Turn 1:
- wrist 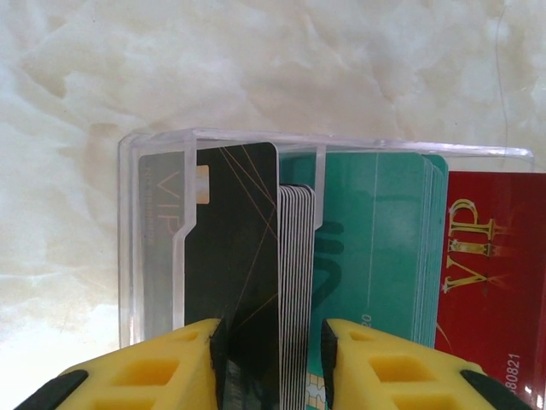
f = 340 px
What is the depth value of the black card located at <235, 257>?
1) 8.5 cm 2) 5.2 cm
1

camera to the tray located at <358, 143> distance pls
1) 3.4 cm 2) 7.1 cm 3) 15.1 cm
3

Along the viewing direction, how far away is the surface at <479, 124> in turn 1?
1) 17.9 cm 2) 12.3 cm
1

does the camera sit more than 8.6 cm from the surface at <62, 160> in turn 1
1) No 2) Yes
2

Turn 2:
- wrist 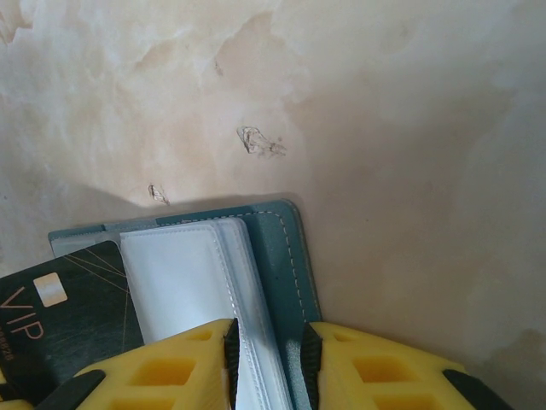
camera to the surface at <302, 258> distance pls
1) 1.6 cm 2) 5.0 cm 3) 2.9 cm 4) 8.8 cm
4

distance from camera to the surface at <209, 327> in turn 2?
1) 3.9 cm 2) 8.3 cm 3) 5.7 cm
2

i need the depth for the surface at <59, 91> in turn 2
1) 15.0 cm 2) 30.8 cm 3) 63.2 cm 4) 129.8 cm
1

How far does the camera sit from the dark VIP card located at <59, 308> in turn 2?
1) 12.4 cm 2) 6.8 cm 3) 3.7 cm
1

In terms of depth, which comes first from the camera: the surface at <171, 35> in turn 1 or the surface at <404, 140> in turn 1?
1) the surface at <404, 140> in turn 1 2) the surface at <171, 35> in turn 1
2

